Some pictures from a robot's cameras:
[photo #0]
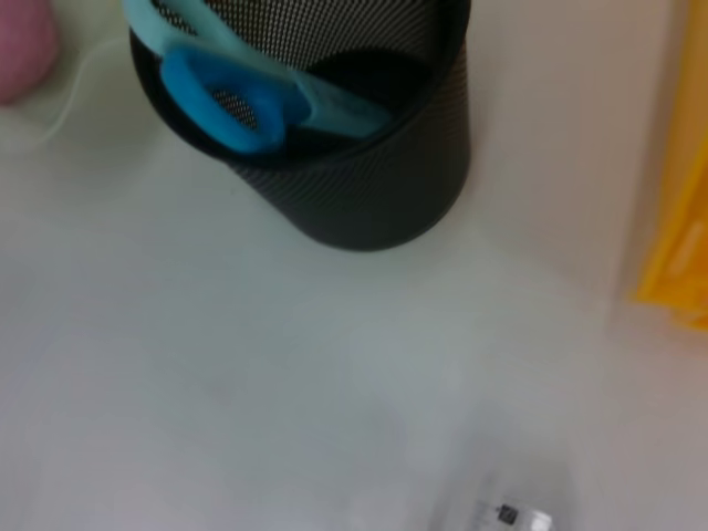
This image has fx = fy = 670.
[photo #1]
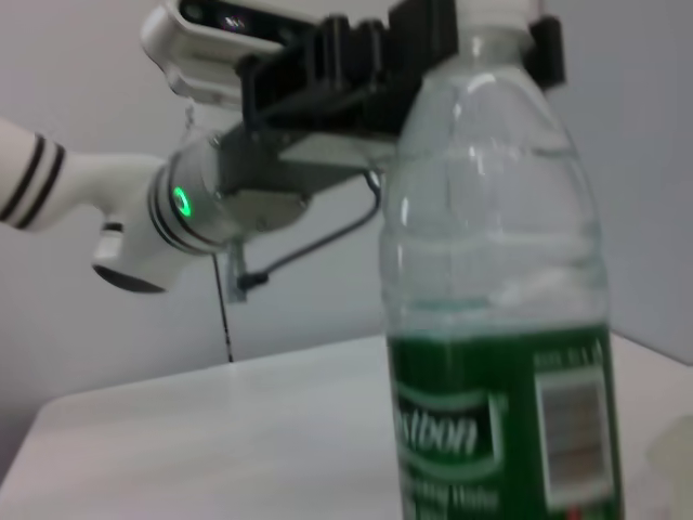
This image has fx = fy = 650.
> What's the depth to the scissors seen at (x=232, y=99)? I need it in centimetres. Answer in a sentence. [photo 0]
It's 17.8 cm away.
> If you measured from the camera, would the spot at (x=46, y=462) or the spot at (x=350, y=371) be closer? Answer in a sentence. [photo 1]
That would be the spot at (x=46, y=462).
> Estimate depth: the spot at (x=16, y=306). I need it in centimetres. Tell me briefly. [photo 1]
Around 67.5 cm.
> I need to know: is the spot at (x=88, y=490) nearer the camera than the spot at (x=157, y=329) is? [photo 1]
yes
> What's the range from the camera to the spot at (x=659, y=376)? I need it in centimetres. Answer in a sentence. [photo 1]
It's roughly 59.5 cm from the lens.
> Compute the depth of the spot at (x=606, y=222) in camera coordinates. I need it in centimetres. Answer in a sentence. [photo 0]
Its depth is about 23.8 cm.
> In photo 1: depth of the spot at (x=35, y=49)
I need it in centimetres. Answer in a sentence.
The depth is 63.5 cm.
